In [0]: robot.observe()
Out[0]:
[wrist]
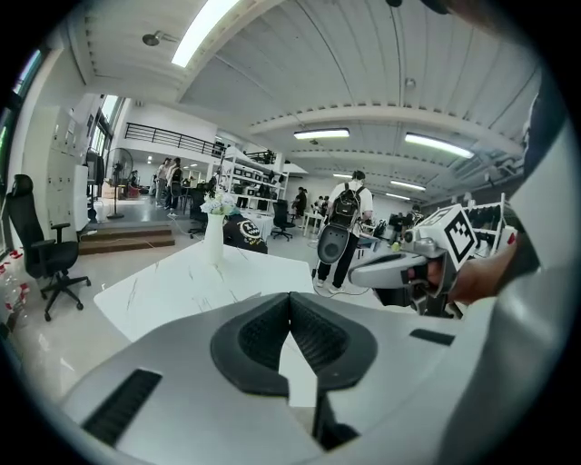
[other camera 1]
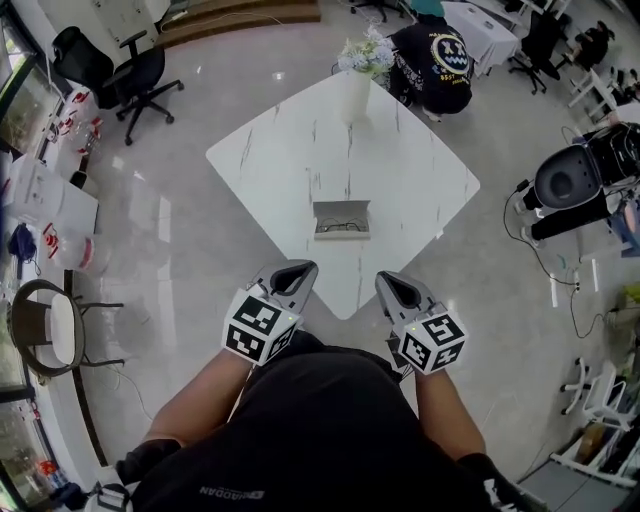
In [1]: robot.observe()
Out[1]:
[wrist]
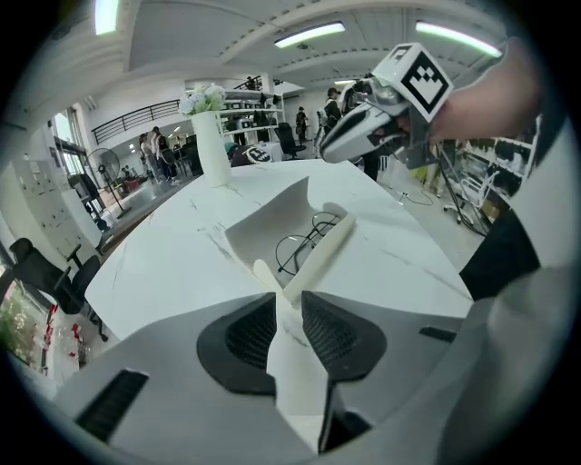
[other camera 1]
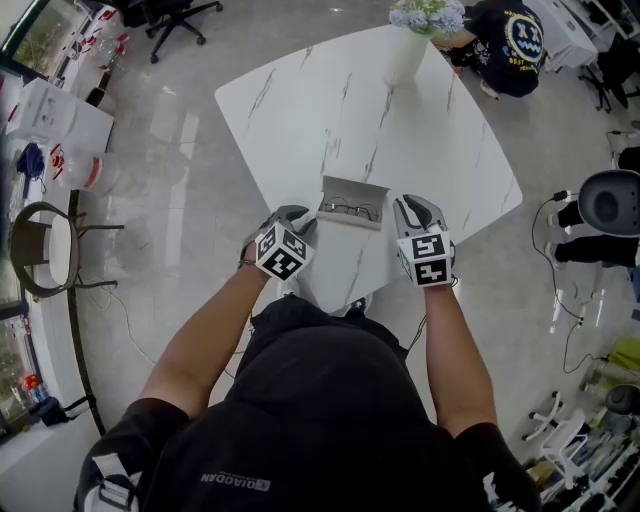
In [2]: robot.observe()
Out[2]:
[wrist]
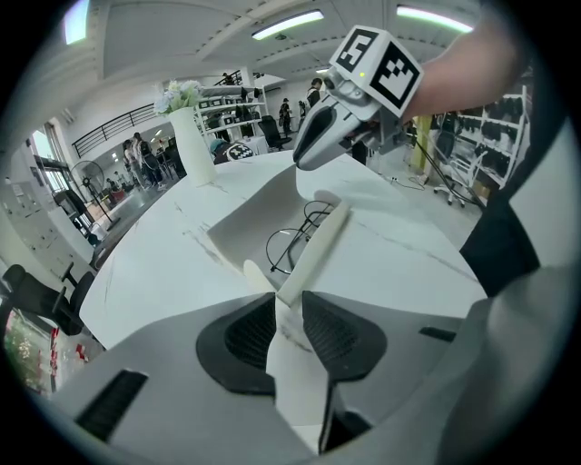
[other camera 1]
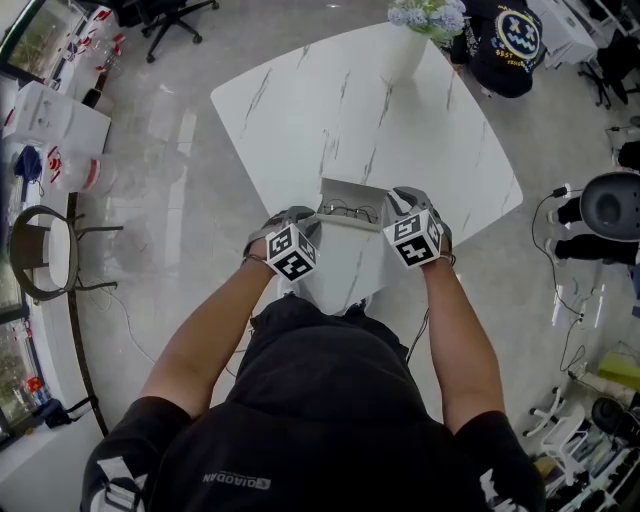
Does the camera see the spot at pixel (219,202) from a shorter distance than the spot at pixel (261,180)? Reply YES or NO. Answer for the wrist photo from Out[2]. YES
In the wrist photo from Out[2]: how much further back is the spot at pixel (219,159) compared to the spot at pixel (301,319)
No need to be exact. roughly 0.9 m
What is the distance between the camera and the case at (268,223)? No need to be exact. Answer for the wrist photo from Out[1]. roughly 0.2 m
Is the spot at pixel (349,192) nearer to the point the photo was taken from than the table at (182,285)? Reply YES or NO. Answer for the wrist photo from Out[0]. NO
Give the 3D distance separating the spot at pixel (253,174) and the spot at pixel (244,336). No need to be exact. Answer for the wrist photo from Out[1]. roughly 0.5 m
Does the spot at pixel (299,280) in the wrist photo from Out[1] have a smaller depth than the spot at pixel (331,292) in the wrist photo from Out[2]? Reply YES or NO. NO
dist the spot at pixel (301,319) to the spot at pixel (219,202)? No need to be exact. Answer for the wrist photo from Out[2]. roughly 0.3 m
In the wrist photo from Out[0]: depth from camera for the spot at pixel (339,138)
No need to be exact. roughly 3.1 m
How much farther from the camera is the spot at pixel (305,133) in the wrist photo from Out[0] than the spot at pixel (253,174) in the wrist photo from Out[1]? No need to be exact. 2.1 m
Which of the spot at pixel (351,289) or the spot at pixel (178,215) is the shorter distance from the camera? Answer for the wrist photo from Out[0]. the spot at pixel (351,289)
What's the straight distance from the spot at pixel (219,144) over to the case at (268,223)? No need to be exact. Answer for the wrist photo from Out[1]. roughly 0.4 m
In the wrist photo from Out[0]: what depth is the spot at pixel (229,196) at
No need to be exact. roughly 0.6 m
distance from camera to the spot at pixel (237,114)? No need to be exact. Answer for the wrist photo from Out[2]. roughly 2.5 m
